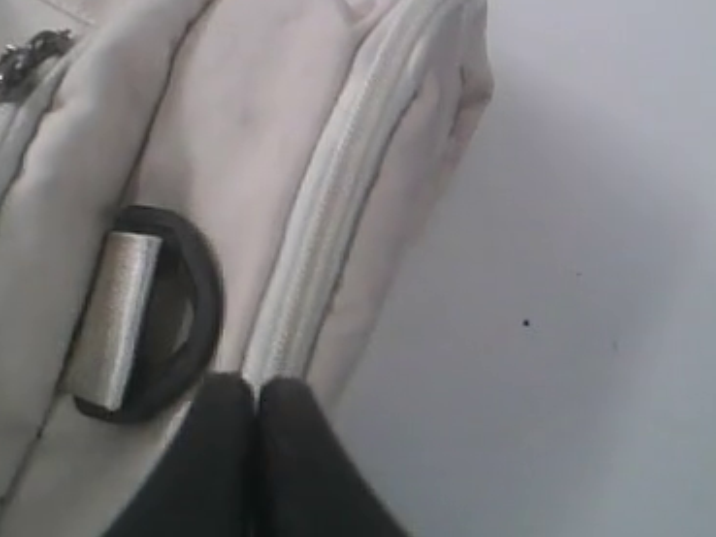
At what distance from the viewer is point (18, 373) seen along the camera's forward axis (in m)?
0.199

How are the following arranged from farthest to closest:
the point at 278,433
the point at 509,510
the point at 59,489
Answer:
the point at 509,510 > the point at 59,489 > the point at 278,433

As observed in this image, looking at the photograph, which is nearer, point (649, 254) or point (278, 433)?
point (278, 433)

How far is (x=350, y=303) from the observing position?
0.685 ft

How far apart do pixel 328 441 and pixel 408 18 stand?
0.421 feet

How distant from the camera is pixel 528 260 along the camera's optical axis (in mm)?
419

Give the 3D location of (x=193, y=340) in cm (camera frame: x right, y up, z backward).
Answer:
(-3.5, -1.5, -20.4)

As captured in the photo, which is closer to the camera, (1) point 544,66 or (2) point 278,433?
(2) point 278,433

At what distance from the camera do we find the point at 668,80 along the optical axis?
0.452m

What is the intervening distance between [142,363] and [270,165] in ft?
0.169

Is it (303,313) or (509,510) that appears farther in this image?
(509,510)

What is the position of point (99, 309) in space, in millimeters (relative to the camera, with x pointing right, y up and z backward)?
(-57, -9, -207)

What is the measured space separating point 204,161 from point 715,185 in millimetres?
297

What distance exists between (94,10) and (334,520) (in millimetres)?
243

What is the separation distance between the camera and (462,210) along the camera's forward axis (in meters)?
0.420

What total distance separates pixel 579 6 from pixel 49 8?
261 mm

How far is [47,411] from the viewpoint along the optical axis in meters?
0.205

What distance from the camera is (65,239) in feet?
0.672

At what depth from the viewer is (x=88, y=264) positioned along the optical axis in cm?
20.9

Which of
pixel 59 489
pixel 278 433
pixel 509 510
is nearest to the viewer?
pixel 278 433

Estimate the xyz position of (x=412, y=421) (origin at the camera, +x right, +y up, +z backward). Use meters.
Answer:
(0.021, -0.062, -0.394)

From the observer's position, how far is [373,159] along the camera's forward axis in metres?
0.205

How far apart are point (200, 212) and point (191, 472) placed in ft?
0.410
